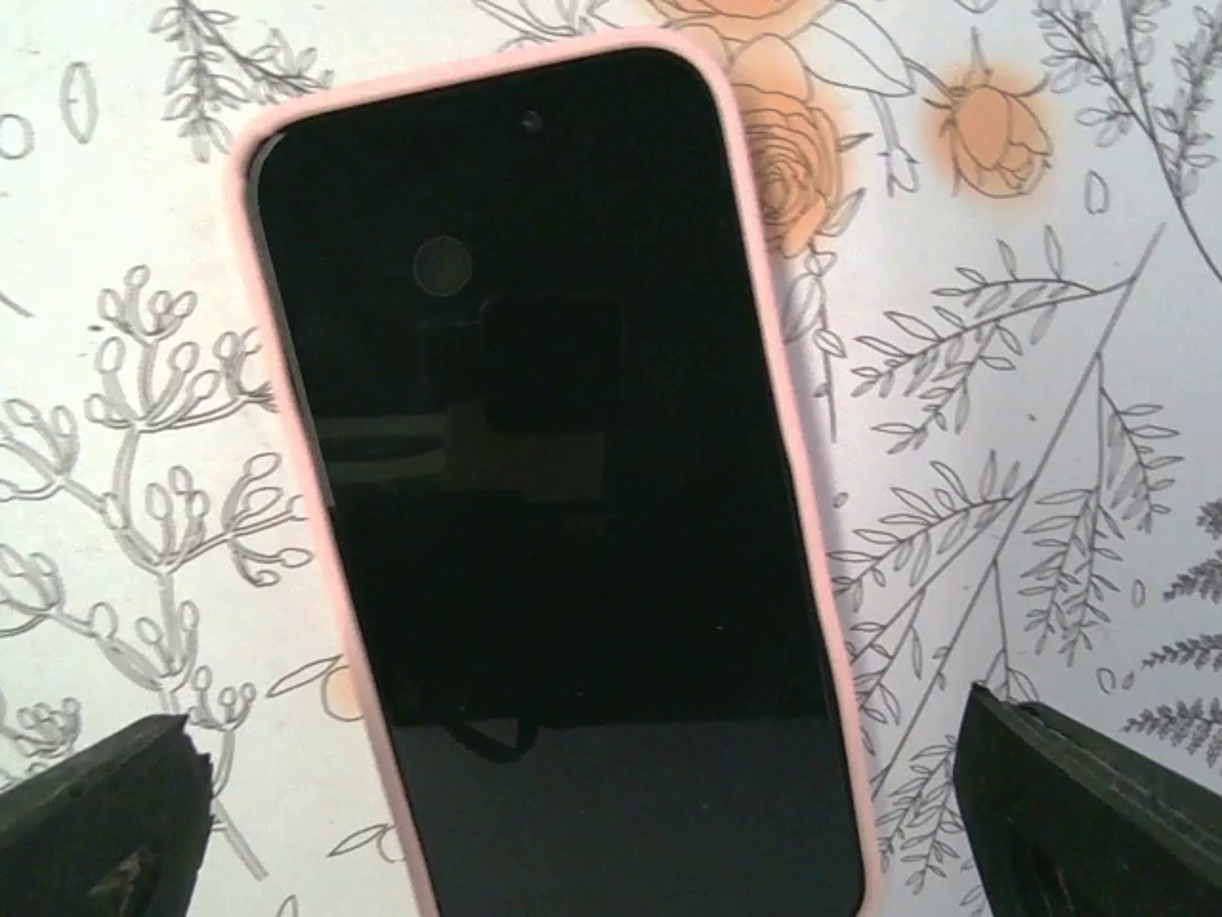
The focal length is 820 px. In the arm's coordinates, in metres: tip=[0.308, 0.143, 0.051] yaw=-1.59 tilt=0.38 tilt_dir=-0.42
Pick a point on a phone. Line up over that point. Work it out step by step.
Phone: at (497, 211)
Where the gripper would land: (565, 651)
Gap right in the picture: about -0.009 m
Gap up in the picture: about 0.069 m
Picture right, in the arm's axes = (cos(yaw), sin(yaw)) = (cos(-1.59), sin(-1.59)) = (-0.019, -1.000)
Picture up, in the arm's axes = (-sin(yaw), cos(yaw)) = (1.000, -0.019)
Move = gap right * picture right + gap up * picture up = -0.009 * (-0.019, -1.000) + 0.069 * (1.000, -0.019) = (0.069, 0.008) m
Goal = tip + move = (0.308, 0.143) + (0.069, 0.008) = (0.377, 0.151) m
Length of the move = sqrt(0.069^2 + 0.008^2) = 0.069 m
Already lined up (within 0.02 m)? 0.069 >= 0.02, so no
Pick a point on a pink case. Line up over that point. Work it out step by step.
Pink case: at (604, 42)
Where the gripper would land: (565, 651)
Gap right in the picture: about 0.008 m
Gap up in the picture: about 0.093 m
Picture right, in the arm's axes = (cos(yaw), sin(yaw)) = (cos(-1.59), sin(-1.59)) = (-0.019, -1.000)
Picture up, in the arm's axes = (-sin(yaw), cos(yaw)) = (1.000, -0.019)
Move = gap right * picture right + gap up * picture up = 0.008 * (-0.019, -1.000) + 0.093 * (1.000, -0.019) = (0.093, -0.010) m
Goal = tip + move = (0.308, 0.143) + (0.093, -0.010) = (0.401, 0.133) m
Length of the move = sqrt(0.093^2 + (-0.010)^2) = 0.094 m
Already lined up (within 0.02 m)? 0.094 >= 0.02, so no
